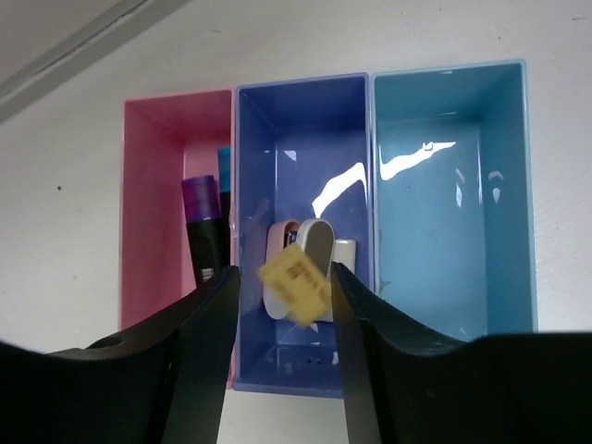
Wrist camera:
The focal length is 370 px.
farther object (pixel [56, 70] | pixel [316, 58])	Pixel [56, 70].
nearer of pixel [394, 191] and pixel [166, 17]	Pixel [394, 191].
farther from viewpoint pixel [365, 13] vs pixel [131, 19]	Pixel [131, 19].
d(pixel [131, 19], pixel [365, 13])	20.1 cm.
